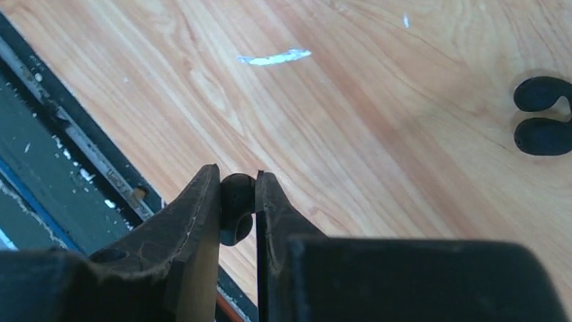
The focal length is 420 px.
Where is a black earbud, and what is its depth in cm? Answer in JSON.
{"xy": [547, 136], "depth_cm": 13.8}
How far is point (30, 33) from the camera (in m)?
0.24
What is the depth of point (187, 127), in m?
0.21
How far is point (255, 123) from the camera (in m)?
0.20
